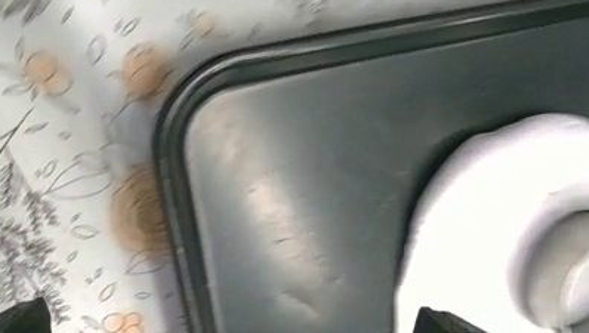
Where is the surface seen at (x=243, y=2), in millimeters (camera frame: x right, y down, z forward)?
(-21, -63, 257)

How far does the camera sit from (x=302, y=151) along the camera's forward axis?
275 mm

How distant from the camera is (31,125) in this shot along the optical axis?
9.30 inches

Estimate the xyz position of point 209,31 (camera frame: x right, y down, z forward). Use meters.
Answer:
(-0.034, -0.052, 0.254)

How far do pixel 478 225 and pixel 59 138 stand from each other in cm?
19.0

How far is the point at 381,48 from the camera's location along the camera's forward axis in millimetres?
278

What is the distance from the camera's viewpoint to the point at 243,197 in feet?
0.885

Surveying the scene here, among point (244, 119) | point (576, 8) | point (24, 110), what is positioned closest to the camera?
point (24, 110)

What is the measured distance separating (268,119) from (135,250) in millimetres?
77

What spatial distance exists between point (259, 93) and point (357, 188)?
6.2 centimetres

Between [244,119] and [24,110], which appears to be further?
[244,119]

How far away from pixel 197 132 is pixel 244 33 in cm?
4.3

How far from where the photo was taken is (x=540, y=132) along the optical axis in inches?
11.85

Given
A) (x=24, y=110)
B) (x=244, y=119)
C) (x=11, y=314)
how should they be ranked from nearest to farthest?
(x=11, y=314), (x=24, y=110), (x=244, y=119)

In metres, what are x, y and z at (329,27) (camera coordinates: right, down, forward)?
(0.013, -0.056, 0.271)

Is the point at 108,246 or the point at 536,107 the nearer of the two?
the point at 108,246

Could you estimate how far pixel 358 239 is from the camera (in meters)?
0.293

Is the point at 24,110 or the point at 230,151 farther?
the point at 230,151

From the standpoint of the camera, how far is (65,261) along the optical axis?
9.78 inches

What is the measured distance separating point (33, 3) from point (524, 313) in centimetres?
26.8

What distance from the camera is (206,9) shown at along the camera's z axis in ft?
0.828

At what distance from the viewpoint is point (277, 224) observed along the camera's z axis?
0.277 meters

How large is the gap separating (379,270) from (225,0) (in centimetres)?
13.8
